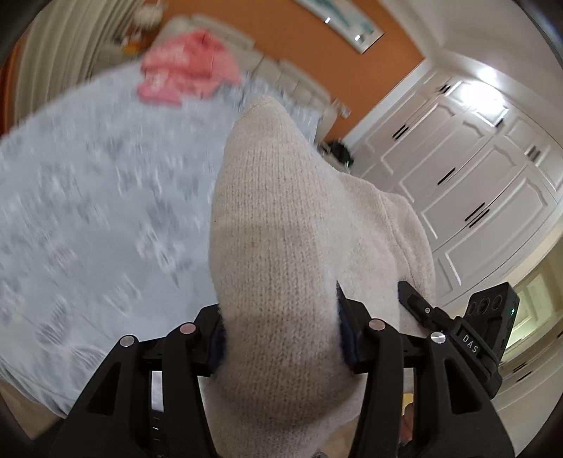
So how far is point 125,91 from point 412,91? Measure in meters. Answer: 2.754
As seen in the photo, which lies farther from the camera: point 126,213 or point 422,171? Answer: point 422,171
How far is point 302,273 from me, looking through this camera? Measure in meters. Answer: 0.085
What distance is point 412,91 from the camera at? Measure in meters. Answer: 1.817
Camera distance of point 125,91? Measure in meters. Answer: 0.661
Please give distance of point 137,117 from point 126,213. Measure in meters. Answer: 0.491
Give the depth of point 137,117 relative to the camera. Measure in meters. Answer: 0.629
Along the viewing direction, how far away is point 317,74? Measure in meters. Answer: 1.694
